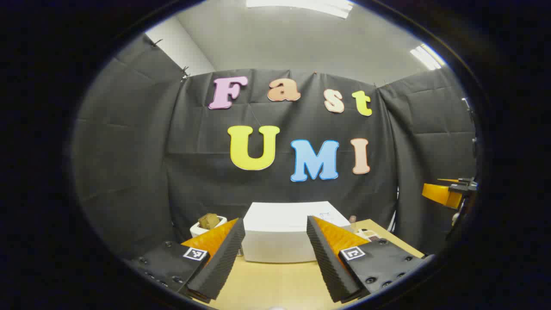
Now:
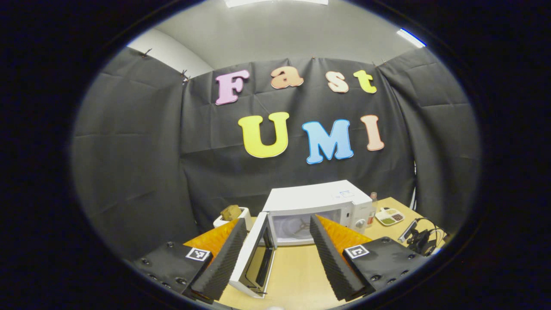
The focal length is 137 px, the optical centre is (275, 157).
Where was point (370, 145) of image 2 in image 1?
[356, 169]
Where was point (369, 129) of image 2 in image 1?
[357, 152]
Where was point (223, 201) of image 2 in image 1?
[202, 207]
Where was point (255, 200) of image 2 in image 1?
[234, 211]
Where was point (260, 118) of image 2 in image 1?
[250, 129]
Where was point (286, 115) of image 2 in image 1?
[277, 130]
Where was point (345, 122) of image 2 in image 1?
[334, 143]
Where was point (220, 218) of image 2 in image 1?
[197, 224]
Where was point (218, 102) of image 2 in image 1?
[211, 106]
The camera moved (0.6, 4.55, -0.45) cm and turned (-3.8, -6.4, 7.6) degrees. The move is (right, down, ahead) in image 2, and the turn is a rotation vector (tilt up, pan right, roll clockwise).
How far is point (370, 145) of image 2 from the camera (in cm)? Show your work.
Same point in image 1: (356, 169)
Lens distortion: too large to triangulate
Estimated depth ≈ 84.0 cm
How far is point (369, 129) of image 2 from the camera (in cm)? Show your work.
Same point in image 1: (357, 152)
Lens distortion: too large to triangulate
Estimated depth ≈ 84.7 cm
